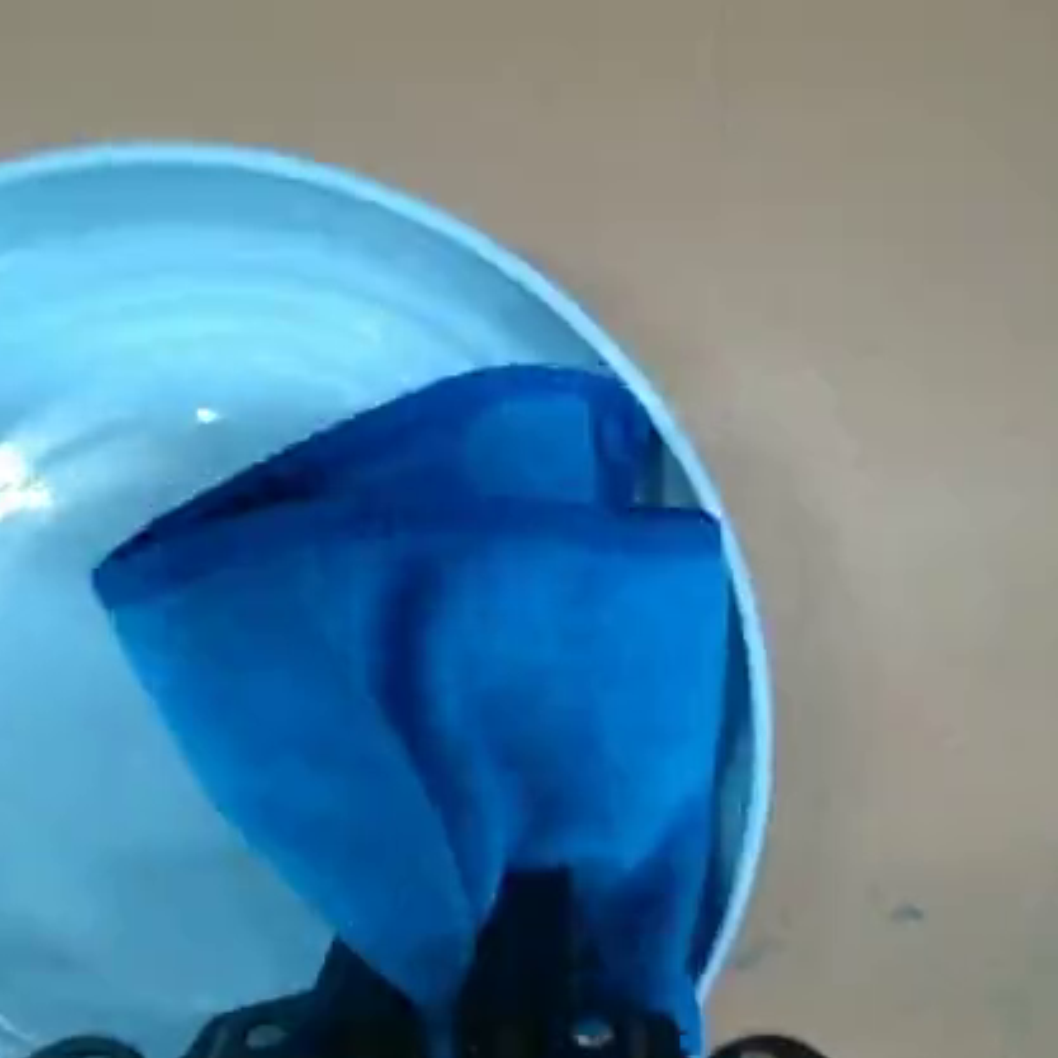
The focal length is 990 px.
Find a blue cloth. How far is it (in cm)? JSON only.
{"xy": [424, 645], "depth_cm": 14.0}
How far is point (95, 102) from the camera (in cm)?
17.8
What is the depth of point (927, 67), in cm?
18.0
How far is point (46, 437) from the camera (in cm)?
17.8
